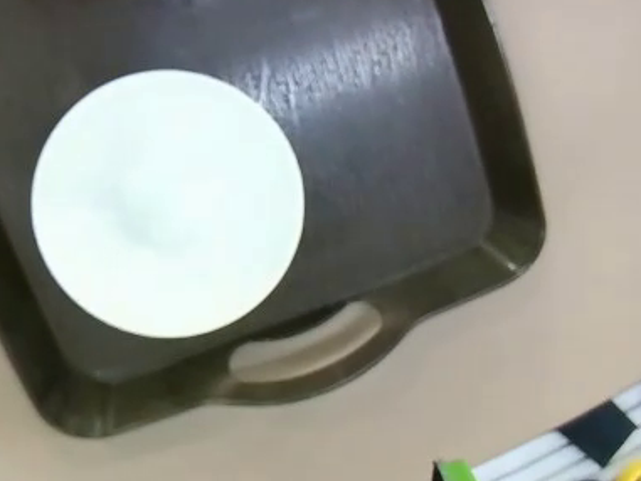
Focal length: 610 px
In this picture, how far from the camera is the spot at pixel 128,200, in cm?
Approximately 24 cm.

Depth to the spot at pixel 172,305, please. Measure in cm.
The depth is 25 cm.

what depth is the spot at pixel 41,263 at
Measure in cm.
Estimated at 29 cm.

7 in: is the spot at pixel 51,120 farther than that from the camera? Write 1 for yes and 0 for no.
1

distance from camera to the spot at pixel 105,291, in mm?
It's 243 mm away.

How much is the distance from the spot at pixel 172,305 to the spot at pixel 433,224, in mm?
roughly 150 mm

